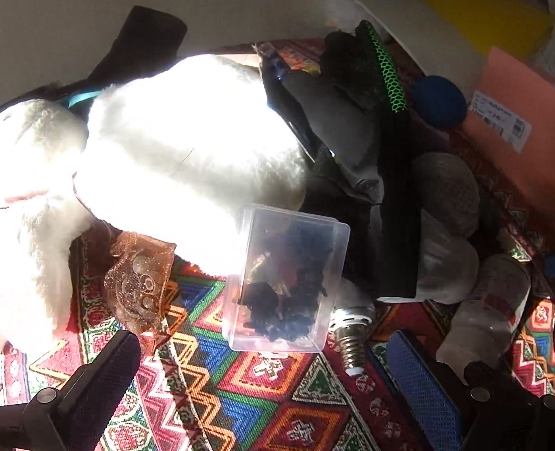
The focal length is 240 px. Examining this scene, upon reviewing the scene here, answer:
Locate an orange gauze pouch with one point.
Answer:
(139, 281)

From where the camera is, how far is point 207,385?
0.442 feet

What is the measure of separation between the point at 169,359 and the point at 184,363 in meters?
0.012

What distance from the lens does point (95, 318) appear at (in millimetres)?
156

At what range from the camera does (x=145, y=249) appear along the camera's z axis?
0.162 metres

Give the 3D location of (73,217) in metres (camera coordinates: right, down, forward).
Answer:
(-0.164, -0.009, 0.154)

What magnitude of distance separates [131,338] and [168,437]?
0.323 feet

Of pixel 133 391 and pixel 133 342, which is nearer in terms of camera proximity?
pixel 133 342

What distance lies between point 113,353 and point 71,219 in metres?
0.147

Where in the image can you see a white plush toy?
[186, 142]

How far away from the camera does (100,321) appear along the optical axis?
155mm

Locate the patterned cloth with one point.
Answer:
[265, 420]

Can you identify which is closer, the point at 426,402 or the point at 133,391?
the point at 426,402

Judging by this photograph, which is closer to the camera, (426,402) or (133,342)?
(426,402)

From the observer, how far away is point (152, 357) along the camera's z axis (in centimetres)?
14.5

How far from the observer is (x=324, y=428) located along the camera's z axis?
4.52 inches

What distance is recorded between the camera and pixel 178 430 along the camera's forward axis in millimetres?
114

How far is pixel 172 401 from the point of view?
0.127 metres

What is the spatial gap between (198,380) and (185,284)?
0.240ft

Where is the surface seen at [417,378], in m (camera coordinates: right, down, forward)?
(0.050, 0.052, 0.066)
